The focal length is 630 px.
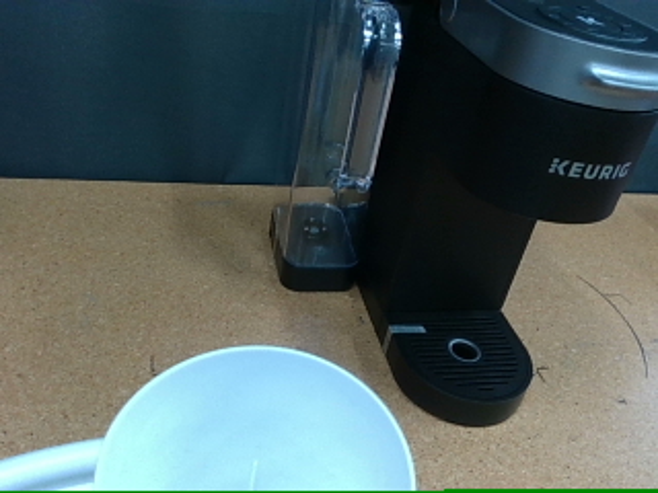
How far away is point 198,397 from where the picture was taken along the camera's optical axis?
0.566 feet

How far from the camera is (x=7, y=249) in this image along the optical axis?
0.595 meters

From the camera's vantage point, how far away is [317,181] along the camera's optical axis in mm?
559

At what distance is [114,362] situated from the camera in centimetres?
50.5

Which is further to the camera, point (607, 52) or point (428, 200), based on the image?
point (428, 200)

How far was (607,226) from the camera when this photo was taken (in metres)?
0.847

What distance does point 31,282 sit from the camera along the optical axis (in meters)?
0.564

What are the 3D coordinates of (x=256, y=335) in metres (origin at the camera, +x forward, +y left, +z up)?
(0.557, 0.074, -0.080)

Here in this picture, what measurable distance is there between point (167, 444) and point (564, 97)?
0.292 meters

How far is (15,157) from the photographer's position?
705 mm

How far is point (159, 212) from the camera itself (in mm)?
691

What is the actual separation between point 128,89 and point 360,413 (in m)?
0.615

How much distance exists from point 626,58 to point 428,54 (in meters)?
0.162

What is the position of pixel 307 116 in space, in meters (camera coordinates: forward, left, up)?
(0.521, 0.026, 0.108)

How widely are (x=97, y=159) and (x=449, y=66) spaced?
0.455 meters

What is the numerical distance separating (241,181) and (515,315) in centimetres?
36.7

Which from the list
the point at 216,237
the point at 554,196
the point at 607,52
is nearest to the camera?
the point at 607,52

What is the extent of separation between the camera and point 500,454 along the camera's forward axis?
19.52 inches

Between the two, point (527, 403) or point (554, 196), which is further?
point (527, 403)

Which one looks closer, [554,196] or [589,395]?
[554,196]

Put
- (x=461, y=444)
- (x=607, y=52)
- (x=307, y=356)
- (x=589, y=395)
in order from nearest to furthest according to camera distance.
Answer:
(x=307, y=356) < (x=607, y=52) < (x=461, y=444) < (x=589, y=395)

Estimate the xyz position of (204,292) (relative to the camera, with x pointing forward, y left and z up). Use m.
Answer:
(0.592, 0.127, -0.044)

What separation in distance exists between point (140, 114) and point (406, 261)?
1.212 feet
